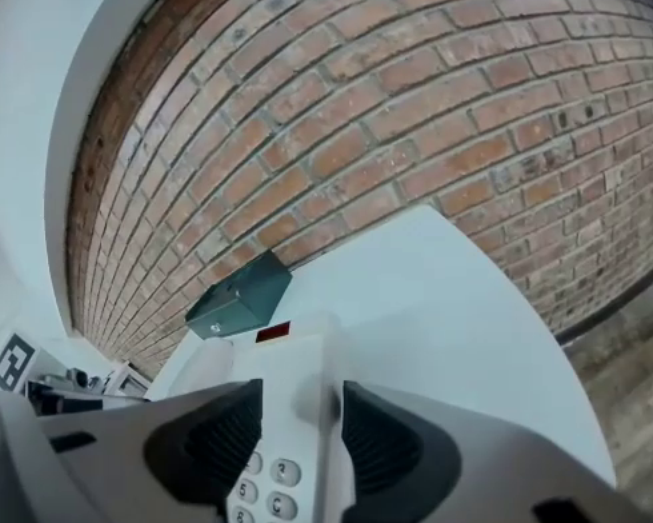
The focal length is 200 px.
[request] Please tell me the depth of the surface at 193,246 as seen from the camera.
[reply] Depth: 0.467 metres.
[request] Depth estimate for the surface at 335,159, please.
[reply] It's about 0.348 metres away.
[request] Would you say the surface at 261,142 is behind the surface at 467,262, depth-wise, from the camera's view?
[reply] Yes.
